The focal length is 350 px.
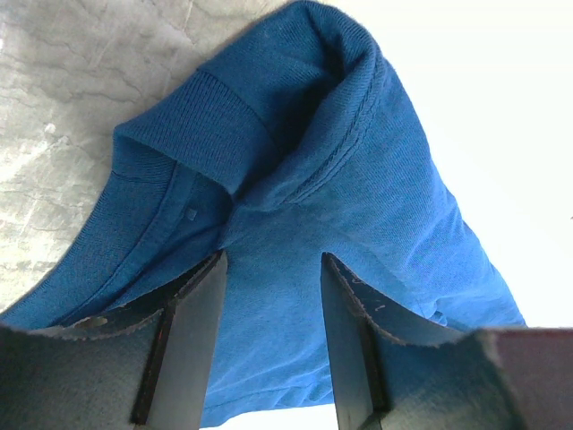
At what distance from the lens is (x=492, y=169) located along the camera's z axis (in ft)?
0.64

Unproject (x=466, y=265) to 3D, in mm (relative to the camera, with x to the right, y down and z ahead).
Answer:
(111, 30, 214)

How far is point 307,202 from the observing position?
13.5cm

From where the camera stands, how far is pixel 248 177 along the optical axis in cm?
12.0

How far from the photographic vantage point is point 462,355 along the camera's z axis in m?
0.04

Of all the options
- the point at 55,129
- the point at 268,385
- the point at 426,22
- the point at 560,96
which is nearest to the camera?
the point at 55,129

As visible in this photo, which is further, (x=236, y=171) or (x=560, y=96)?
(x=560, y=96)

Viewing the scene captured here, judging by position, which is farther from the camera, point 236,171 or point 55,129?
point 236,171

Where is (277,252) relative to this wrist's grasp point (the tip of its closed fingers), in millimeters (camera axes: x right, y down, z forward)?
(2, -3, 1)

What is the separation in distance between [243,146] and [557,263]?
42.7 cm

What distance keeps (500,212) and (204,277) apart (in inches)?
8.41

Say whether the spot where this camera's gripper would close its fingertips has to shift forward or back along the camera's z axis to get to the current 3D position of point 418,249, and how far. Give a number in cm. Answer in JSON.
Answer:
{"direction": "forward", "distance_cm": 2.9}

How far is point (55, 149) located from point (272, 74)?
0.212 feet

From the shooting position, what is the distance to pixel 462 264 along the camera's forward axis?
211mm

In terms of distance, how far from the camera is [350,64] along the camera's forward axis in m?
0.11

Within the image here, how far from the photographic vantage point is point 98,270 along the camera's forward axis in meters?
0.12

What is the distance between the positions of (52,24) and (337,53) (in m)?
0.07

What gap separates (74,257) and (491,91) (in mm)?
179

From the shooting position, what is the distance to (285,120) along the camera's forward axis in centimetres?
11.6

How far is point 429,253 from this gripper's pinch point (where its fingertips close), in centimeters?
9.1

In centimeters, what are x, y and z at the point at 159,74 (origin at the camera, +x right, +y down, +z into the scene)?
(-3.4, -3.8, 9.4)

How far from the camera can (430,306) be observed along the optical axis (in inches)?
8.86

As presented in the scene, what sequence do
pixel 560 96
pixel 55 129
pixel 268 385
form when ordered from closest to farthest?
pixel 55 129
pixel 560 96
pixel 268 385

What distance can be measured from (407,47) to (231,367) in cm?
17.6

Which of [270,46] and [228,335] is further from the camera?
[228,335]

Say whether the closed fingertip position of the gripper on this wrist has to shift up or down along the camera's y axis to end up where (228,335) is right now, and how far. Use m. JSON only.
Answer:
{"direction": "down", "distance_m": 0.041}

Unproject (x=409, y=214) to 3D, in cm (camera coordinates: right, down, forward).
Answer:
(5.4, -0.1, 15.3)
